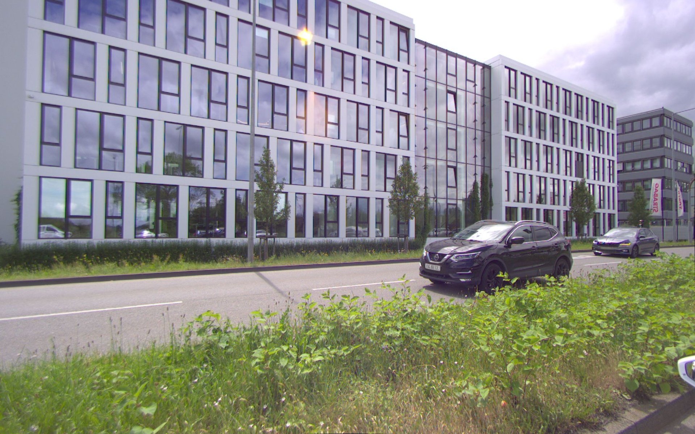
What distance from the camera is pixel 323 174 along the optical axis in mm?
25670

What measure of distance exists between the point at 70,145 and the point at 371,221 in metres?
19.1

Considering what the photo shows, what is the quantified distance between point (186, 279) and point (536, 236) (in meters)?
8.66

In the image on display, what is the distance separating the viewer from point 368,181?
1095 inches

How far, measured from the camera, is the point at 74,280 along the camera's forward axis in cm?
858

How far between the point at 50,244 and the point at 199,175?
7.76m

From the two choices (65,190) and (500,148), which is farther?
(500,148)

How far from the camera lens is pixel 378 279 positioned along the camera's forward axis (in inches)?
360

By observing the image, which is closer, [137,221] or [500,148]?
[137,221]

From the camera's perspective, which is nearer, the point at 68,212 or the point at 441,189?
the point at 68,212

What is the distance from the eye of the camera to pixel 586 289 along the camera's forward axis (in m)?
6.09

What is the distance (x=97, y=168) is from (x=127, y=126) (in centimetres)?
266

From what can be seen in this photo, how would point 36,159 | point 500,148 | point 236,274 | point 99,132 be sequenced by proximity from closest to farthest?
point 236,274 → point 36,159 → point 99,132 → point 500,148

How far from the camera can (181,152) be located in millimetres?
21025

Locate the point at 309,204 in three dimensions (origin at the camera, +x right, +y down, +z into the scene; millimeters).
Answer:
(-2839, -1024, 25100)

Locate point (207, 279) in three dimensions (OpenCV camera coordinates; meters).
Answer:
(-3.54, 1.43, 8.88)

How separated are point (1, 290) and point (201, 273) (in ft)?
13.0

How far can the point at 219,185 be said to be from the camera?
22113 mm

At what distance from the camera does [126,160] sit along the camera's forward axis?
63.8 feet

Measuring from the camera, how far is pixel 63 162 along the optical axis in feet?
59.1

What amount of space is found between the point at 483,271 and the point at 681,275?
370 cm

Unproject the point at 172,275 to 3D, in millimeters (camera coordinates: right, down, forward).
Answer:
(-4717, 1411, 9432)

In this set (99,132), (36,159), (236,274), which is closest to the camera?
(236,274)
